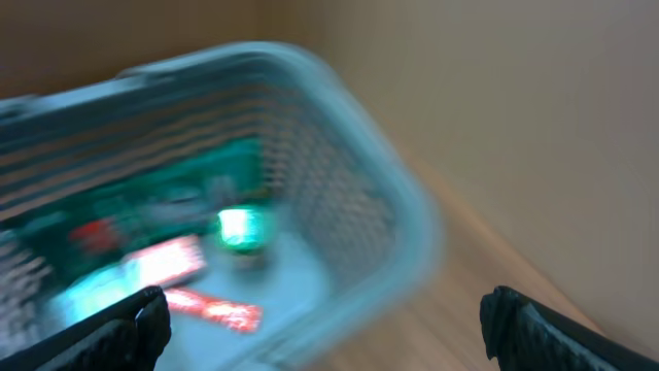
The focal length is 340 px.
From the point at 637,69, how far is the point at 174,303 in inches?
24.24

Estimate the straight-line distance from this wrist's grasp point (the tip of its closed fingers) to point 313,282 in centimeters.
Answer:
41.5

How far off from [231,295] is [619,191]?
21.25 inches

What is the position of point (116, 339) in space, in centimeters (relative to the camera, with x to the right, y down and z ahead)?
(-4.8, 3.4, 7.4)

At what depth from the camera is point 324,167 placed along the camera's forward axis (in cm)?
38.6

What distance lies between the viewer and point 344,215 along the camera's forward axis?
394 millimetres

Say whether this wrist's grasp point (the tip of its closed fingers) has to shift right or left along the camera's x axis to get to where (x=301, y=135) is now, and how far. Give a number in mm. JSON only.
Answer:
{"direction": "left", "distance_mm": 33}

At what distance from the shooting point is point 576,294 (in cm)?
56.6

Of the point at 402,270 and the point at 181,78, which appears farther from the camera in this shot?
the point at 181,78

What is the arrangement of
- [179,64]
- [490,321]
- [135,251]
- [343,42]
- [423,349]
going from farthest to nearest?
[343,42] > [423,349] > [135,251] > [179,64] > [490,321]

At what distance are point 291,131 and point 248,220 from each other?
0.454ft

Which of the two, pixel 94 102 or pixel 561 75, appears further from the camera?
pixel 561 75

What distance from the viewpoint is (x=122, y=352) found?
0.253 ft

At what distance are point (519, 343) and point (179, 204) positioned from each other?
1.435 ft

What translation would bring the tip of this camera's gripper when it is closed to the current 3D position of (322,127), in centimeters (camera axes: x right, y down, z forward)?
(-0.7, -9.8, 26.8)

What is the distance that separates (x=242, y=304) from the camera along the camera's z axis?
0.463m

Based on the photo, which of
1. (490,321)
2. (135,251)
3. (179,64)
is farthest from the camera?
(135,251)

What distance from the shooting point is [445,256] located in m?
0.607

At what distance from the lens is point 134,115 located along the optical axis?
347mm

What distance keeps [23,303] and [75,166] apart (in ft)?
0.636

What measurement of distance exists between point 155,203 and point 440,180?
1.637 feet

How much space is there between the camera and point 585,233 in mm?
497

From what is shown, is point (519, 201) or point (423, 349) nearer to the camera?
point (423, 349)

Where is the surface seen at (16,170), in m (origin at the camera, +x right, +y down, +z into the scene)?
(-0.300, -0.015, 0.317)

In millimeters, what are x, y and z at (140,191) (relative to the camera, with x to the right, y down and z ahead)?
(-230, 6, 404)

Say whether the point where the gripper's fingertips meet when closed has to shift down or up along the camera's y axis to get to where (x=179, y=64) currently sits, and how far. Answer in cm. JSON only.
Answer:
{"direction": "up", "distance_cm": 15.9}

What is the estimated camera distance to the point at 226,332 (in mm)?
441
